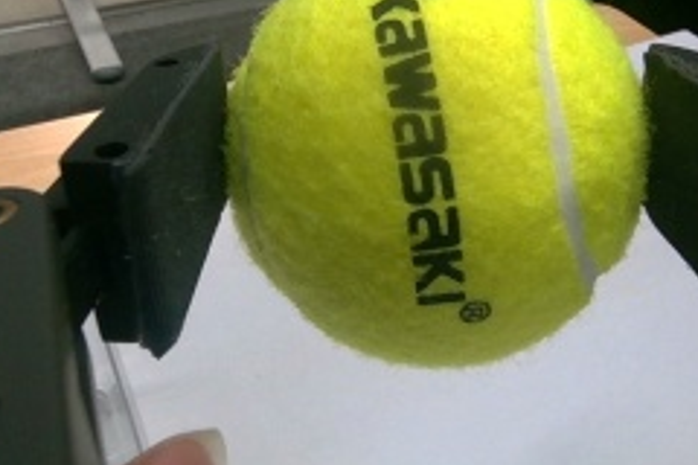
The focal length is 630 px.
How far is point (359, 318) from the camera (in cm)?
7.7
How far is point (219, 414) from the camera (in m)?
0.272
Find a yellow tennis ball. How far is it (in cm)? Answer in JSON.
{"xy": [437, 135], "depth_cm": 6.8}
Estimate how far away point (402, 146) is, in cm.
6.8
